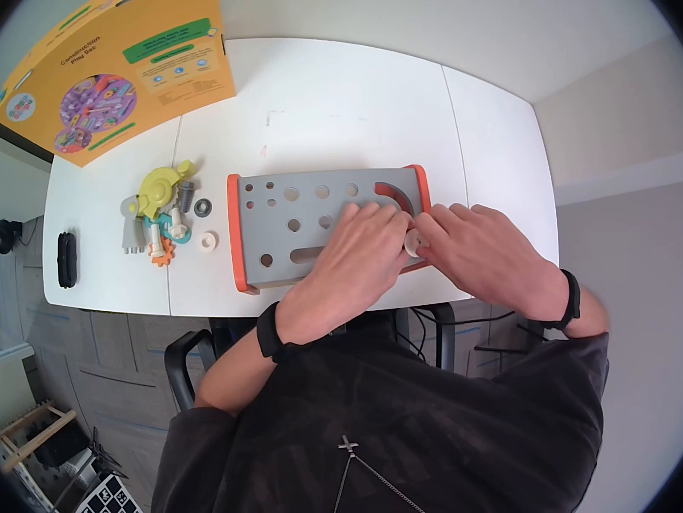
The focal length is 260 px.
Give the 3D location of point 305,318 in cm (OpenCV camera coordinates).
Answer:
(-3.2, 5.7, 23.5)

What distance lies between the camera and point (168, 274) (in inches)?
15.46

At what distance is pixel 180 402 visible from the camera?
377 millimetres

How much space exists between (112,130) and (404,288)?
66.0cm

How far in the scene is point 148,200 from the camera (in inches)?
13.93

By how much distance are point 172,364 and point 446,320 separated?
1.786 ft

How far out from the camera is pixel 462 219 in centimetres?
24.2

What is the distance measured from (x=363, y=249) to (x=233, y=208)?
14.9 centimetres

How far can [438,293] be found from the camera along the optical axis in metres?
0.498

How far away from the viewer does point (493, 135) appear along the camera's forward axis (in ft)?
1.839

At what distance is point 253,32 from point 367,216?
521mm

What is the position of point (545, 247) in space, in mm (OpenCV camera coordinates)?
(597, -21, 595)

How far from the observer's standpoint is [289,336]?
0.778 feet

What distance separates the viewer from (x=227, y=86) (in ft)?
1.229

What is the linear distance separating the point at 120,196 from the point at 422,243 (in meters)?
0.501

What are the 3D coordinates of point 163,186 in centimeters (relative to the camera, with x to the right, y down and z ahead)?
(-29.9, -11.7, 35.7)

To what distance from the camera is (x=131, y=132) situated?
0.350 metres

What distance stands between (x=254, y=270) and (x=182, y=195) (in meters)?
0.238
